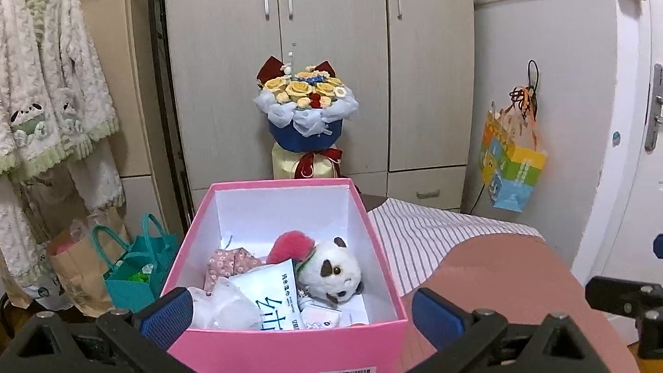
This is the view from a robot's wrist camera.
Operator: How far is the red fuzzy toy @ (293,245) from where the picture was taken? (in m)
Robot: 0.389 meters.
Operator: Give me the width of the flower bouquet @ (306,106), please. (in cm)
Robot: Around 25.7 centimeters, I'd say.
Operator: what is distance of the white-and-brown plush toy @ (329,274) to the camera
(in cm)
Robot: Looks like 37.6 centimeters.
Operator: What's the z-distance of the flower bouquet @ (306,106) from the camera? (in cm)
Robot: Approximately 80.2 centimeters.
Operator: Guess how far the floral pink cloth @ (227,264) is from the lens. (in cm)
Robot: About 38.8 centimeters from the camera.
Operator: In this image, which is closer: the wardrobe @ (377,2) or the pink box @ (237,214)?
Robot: Pretty sure it's the pink box.
